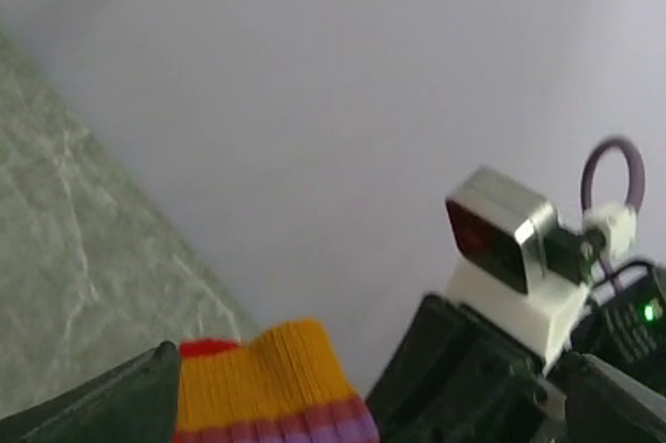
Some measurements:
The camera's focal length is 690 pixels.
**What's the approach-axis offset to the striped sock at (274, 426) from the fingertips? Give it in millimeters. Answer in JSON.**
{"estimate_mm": 41}

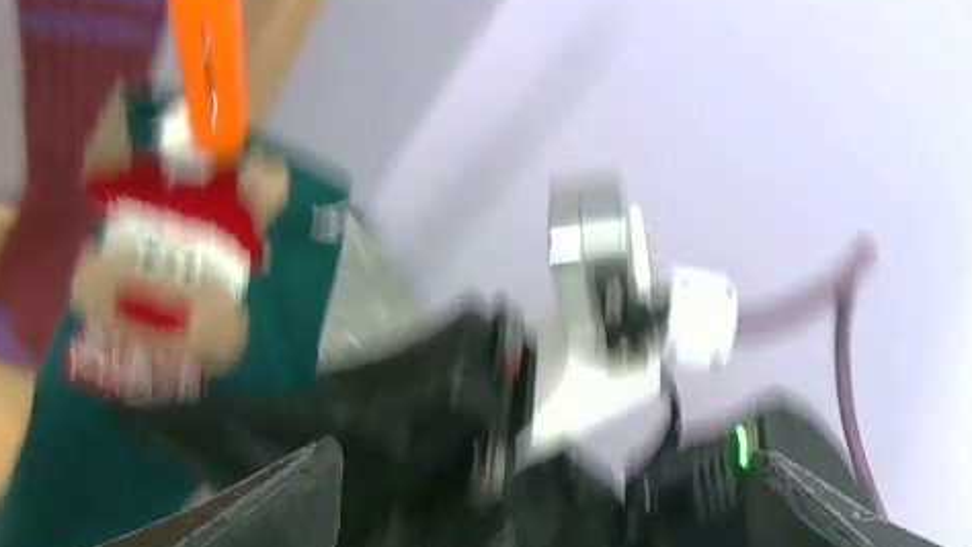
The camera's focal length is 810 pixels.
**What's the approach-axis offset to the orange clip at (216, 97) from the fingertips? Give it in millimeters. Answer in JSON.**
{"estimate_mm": 95}

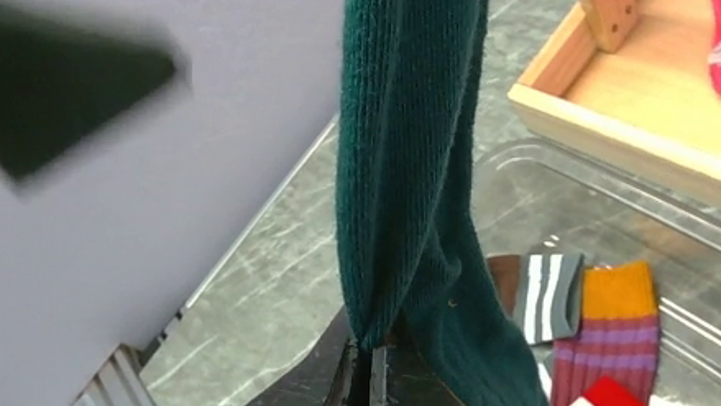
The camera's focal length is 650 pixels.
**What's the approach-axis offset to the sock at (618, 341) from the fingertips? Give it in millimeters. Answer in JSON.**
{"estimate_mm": 161}

